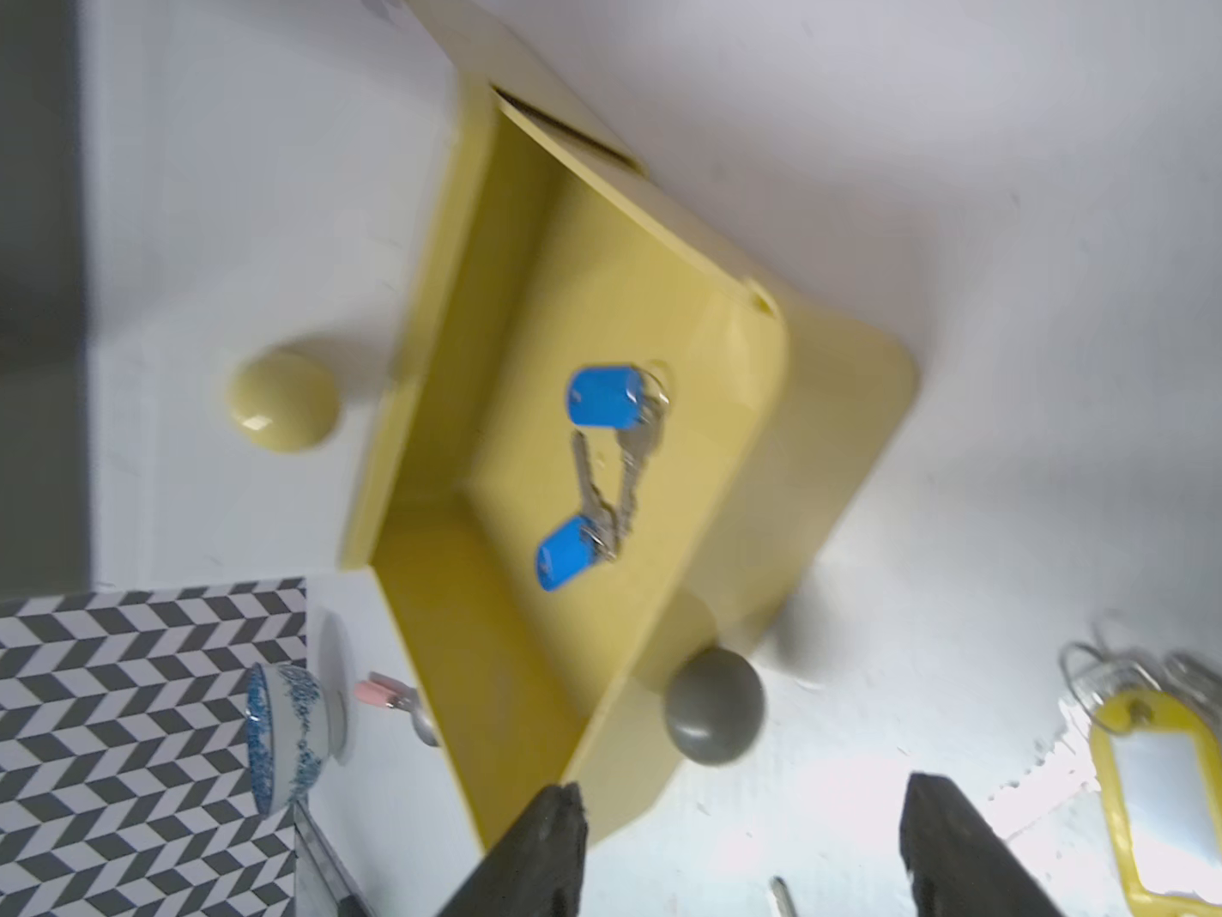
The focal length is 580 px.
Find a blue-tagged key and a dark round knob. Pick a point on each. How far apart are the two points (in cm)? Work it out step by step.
Blue-tagged key: pixel (603, 391), depth ≈ 21.7 cm
Dark round knob: pixel (711, 698), depth ≈ 13.6 cm
Offset across the image ≈ 8.5 cm
Depth offset = 21.7 − 13.6 = 8.1 cm
Total distance = √(offset across the image² + depth offset²) = √(8.5² + 8.1²) = 11.7 cm
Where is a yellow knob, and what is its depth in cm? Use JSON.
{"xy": [282, 391], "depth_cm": 16.0}
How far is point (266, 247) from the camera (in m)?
0.149
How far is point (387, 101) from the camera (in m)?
0.147
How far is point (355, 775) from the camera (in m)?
0.430
